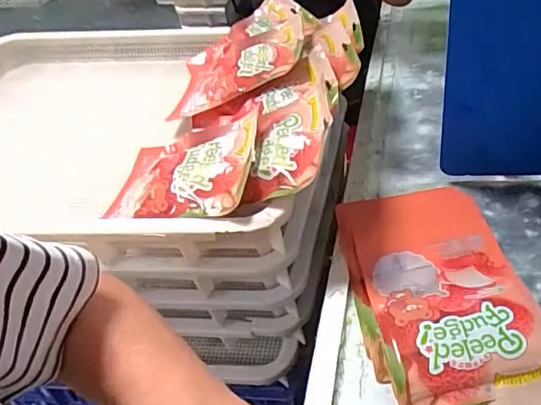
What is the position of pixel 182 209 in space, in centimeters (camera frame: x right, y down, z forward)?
(-8.8, 0.8, 54.5)

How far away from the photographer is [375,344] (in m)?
0.466

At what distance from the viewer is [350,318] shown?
506mm

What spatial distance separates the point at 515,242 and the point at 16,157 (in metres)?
0.839

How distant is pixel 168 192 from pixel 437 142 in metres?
0.392

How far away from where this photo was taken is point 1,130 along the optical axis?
0.950m

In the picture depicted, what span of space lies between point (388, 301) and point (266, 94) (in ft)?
1.054

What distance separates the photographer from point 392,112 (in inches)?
31.30

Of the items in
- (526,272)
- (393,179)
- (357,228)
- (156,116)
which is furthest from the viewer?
(156,116)

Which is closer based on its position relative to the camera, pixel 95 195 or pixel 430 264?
pixel 430 264

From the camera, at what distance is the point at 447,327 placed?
44.1 centimetres

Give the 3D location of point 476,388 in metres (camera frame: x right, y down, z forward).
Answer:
(0.181, 0.164, 0.406)

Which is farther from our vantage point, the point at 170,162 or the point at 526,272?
the point at 170,162

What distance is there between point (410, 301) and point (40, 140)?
744mm

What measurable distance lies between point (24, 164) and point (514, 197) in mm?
815

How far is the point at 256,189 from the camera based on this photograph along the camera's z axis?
0.537 meters

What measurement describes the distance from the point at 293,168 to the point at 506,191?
0.986 feet

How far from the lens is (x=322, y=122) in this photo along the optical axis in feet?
1.750

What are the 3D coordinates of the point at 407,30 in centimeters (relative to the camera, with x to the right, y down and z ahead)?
(30.4, -38.2, 106.7)

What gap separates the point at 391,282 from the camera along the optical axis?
0.512m

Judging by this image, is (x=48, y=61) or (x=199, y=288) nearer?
(x=199, y=288)

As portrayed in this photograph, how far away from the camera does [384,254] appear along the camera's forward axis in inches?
21.38

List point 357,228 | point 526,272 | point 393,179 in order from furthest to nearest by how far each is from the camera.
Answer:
point 393,179 > point 357,228 > point 526,272
